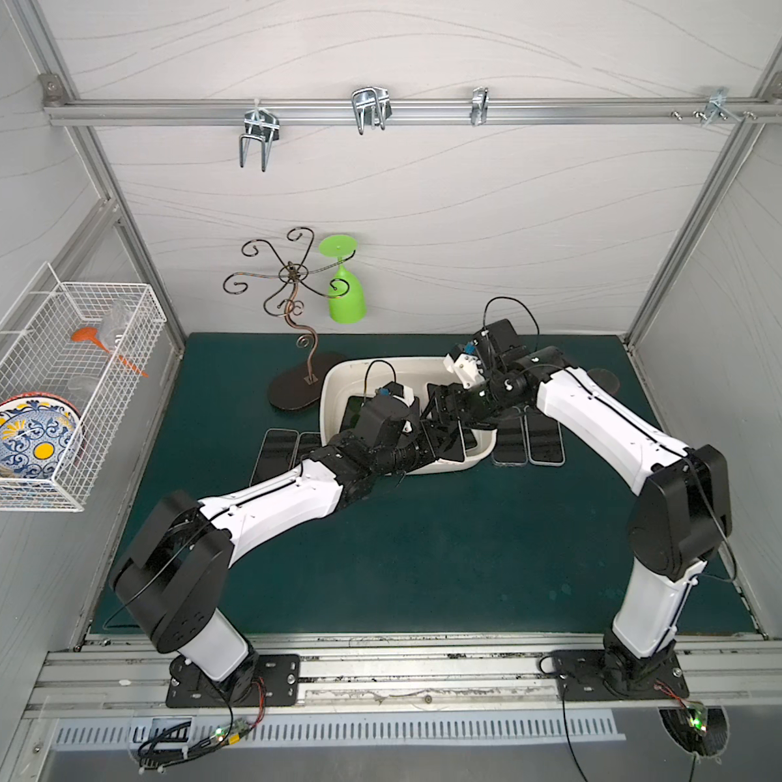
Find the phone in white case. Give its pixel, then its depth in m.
(513, 451), 1.013 m
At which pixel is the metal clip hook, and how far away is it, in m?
(372, 105), 0.783 m
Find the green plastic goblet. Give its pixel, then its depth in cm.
(347, 300), 101.2 cm
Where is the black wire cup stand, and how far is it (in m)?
(297, 272), 0.917 m
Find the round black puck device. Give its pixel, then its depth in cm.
(695, 727), 73.0 cm
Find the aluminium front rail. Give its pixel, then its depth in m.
(344, 675), 0.764 m
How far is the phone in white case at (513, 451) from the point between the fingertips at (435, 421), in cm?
23.8
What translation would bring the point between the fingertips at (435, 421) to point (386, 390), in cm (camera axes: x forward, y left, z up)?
-7.7, 8.9, 6.0
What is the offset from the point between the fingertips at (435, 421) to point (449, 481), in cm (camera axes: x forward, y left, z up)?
11.3, -4.0, -13.3
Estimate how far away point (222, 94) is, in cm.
82.5
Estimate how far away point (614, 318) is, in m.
1.239
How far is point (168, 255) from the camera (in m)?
1.055
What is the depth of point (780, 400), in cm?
81.1
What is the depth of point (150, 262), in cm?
106.8
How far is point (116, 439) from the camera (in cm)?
67.6
